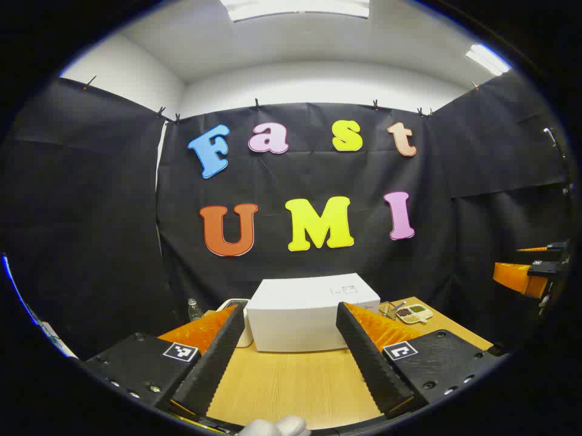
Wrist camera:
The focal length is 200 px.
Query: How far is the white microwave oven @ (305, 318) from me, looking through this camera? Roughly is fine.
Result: 48 cm
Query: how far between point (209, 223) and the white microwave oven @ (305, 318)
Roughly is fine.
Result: 70 cm
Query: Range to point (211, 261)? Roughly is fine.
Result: 90 cm
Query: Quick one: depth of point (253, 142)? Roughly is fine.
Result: 97 cm
